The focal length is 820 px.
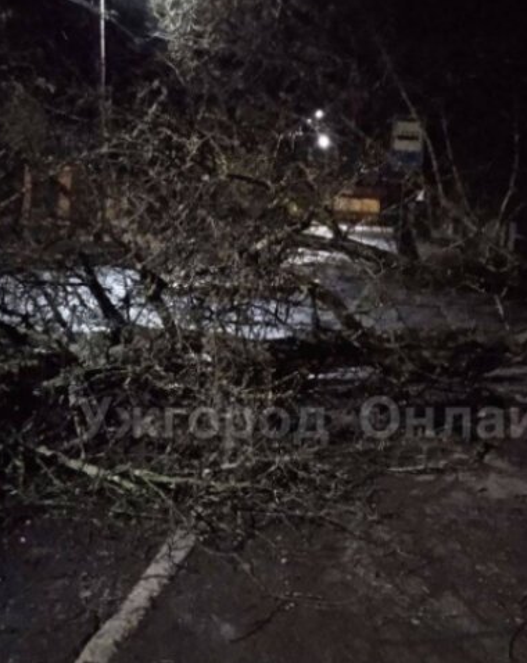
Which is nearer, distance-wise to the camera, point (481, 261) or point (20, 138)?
point (20, 138)

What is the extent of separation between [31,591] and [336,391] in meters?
3.96

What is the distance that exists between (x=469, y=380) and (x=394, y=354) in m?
1.18

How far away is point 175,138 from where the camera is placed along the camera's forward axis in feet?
20.0

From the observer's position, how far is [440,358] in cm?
783

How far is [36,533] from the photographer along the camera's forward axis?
4.85m

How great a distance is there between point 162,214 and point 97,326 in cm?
98

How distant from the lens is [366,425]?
22.6 ft

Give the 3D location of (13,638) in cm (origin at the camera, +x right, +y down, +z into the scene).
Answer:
(-112, 139, 380)

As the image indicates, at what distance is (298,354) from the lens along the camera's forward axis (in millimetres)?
7175

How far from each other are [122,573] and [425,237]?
24.3ft

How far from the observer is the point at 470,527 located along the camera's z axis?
488 centimetres

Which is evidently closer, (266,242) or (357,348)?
(266,242)

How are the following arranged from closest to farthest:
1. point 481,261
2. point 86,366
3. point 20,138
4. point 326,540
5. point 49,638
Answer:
point 49,638
point 326,540
point 86,366
point 20,138
point 481,261

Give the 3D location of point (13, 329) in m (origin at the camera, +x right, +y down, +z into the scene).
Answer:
(-1.83, -0.02, 6.17)

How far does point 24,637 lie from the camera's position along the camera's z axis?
150 inches

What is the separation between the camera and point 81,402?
227 inches

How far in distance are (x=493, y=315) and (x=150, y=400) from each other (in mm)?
8564

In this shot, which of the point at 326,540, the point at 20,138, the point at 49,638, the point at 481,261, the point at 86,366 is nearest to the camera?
the point at 49,638

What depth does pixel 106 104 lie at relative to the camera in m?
7.24

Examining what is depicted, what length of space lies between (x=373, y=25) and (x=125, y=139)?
1212 cm

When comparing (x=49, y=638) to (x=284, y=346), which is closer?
(x=49, y=638)

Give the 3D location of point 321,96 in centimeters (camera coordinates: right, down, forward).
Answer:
(119, -485, 1676)
